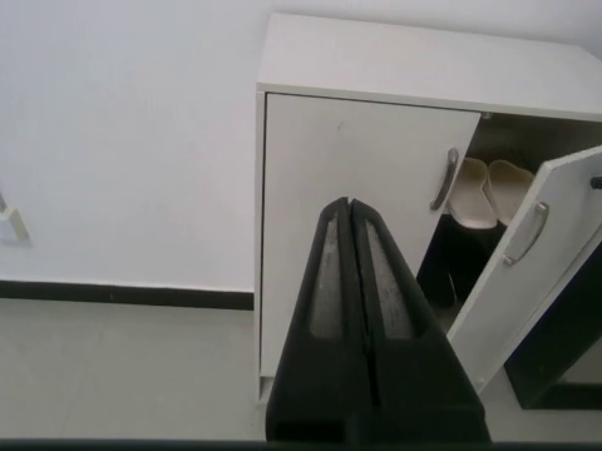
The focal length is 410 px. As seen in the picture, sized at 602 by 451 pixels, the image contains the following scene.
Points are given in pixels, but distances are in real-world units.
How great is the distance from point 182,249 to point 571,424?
1.171m

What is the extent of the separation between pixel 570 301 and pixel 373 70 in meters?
0.754

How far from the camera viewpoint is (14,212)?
39.07 inches

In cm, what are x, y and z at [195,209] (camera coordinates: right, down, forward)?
(-25.5, -3.8, 99.6)

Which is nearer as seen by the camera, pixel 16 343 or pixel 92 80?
pixel 92 80

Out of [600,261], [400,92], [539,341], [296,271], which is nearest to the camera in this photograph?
[400,92]

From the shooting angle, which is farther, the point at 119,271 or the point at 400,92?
the point at 119,271

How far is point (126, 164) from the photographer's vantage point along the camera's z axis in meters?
0.912

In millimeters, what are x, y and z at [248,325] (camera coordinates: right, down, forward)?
(-153, 294, 1211)

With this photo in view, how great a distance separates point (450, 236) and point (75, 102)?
33.76 inches

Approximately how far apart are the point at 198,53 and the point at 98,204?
0.458m

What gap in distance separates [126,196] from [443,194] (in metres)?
0.725

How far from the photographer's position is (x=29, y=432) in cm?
91.1

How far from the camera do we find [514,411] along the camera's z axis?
1.105 m

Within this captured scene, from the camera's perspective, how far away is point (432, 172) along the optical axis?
0.564 meters

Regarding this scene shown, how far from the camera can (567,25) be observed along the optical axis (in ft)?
2.383

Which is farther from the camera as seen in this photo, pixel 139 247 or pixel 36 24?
pixel 139 247

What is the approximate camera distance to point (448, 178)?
22.04 inches

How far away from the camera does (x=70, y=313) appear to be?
1184mm

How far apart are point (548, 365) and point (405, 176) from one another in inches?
29.75

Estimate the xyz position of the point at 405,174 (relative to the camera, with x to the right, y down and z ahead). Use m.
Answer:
(0.146, -0.071, 0.566)

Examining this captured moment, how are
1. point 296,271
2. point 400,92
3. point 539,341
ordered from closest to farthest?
point 400,92
point 296,271
point 539,341

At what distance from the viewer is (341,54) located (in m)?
0.569
